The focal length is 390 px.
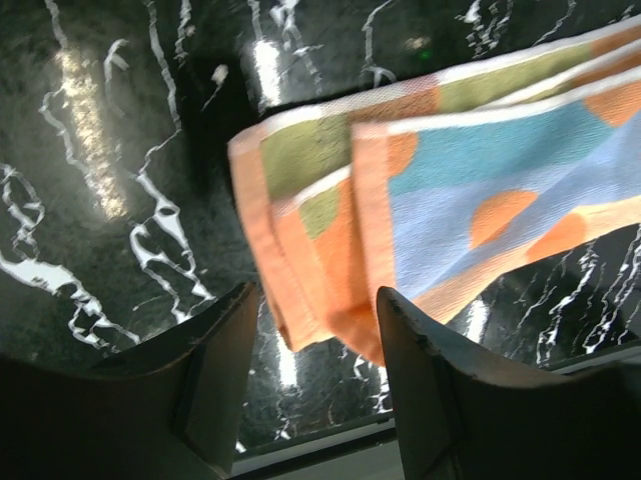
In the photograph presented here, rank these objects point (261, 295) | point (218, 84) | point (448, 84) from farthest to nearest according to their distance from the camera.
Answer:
point (261, 295)
point (448, 84)
point (218, 84)

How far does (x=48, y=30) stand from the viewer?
5.36 inches

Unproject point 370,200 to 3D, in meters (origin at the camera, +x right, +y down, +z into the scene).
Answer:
(0.023, -0.020, 0.184)

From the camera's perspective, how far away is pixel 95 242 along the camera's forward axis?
0.583ft

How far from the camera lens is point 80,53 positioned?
142mm

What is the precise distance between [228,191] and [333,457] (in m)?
0.254

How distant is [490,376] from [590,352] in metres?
0.394

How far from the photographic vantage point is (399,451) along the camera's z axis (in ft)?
1.154

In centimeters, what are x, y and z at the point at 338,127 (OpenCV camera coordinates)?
(0.7, -5.3, 17.7)

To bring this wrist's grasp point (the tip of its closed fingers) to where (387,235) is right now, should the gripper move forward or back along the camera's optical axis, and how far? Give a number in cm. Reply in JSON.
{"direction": "forward", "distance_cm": 4.2}

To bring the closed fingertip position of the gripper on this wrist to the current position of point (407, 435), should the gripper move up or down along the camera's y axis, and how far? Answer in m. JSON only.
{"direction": "down", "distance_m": 0.031}

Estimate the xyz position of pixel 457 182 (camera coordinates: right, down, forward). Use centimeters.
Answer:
(6.9, -3.1, 19.8)

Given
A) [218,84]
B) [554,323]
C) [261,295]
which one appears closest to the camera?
[218,84]

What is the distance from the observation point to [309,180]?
0.183 m

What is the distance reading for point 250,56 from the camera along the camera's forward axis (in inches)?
6.27

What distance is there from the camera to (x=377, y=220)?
0.616 ft

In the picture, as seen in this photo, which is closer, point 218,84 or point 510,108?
point 218,84

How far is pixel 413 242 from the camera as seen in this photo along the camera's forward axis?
0.197 m

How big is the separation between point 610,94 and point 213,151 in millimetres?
190

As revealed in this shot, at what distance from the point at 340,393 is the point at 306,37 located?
0.234 meters

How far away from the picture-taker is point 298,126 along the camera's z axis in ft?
0.559

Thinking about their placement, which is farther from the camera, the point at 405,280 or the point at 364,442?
the point at 364,442

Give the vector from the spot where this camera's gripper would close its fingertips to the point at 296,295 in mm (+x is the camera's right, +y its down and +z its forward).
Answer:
(-11, 8, 56)

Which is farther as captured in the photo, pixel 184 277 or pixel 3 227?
pixel 184 277

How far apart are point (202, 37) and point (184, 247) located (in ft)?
0.311

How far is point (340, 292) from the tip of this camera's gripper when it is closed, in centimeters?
6.7

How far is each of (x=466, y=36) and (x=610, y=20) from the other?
0.086 m
